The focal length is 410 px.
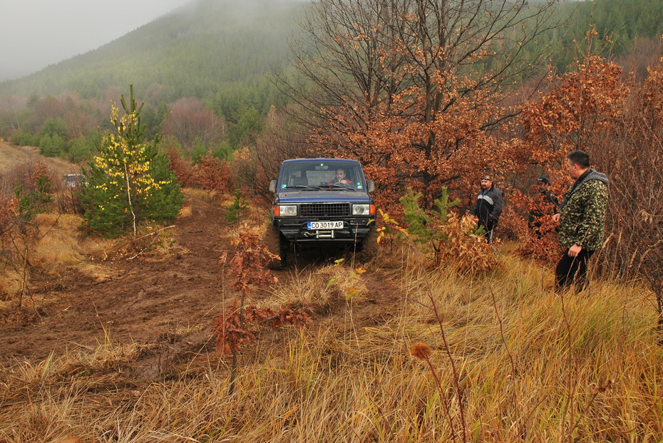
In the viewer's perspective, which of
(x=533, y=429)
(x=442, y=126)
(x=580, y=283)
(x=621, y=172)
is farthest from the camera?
(x=442, y=126)

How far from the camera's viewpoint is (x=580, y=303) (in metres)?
3.20

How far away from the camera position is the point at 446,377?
2.53 meters

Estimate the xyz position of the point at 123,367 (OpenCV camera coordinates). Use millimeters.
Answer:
(-1590, 1114, 3117)

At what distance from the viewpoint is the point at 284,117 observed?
20.2 meters

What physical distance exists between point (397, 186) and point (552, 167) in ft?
14.7

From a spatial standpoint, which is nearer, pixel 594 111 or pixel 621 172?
pixel 621 172

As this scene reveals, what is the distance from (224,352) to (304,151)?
44.4 feet

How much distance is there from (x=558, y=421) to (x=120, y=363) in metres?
2.97

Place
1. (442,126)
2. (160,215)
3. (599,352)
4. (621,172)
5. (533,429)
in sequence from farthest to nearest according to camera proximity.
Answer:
(160,215) → (442,126) → (621,172) → (599,352) → (533,429)

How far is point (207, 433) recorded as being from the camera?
7.14 feet

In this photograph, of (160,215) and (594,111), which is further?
(160,215)

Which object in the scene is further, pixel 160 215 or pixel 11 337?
pixel 160 215

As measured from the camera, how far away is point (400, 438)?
1998 mm

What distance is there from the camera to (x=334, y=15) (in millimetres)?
12774

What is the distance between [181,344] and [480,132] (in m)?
8.34

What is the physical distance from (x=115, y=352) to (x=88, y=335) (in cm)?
97

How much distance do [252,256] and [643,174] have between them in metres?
4.10

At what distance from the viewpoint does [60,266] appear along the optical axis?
305 inches

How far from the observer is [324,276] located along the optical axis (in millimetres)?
5527

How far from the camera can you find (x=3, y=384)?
8.80 feet

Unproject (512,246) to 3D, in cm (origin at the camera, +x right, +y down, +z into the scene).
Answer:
(371, 52, 862)

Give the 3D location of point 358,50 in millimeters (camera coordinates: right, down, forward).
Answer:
(825, -5218, 12561)
